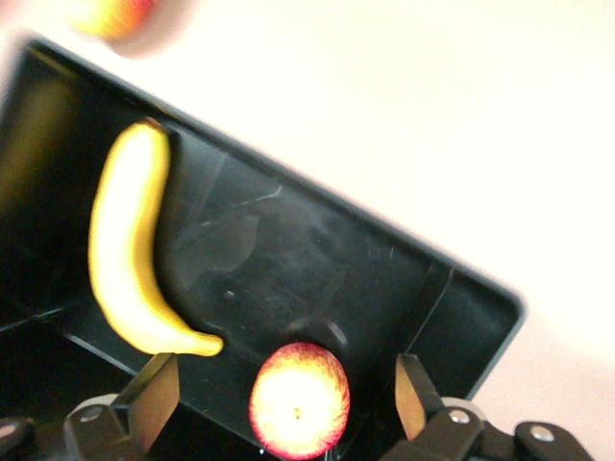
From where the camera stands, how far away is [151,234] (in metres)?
0.31

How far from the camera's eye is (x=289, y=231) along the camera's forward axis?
0.975 feet

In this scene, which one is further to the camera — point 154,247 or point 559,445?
point 154,247

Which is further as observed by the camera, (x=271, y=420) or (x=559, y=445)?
(x=271, y=420)

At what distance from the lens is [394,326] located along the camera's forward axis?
296mm

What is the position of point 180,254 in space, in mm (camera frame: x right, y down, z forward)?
(-109, 17, 310)

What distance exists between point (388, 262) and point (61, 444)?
23.2cm

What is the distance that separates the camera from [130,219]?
0.28 metres

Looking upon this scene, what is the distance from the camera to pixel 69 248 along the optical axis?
1.056 ft

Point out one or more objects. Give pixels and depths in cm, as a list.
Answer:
- red-and-yellow apple (299, 398): 24.2 cm
- box floor (317, 241): 29.5 cm
- banana (130, 260): 28.1 cm

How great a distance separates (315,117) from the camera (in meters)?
0.29

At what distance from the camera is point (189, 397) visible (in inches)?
12.70

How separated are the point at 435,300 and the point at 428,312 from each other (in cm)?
1.2

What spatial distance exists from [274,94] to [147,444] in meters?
0.24

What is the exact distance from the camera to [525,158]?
10.68 inches

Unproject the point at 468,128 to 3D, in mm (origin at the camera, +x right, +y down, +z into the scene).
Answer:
(117, -79, 273)

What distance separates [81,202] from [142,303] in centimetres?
11.1

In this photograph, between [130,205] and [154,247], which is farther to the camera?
[154,247]
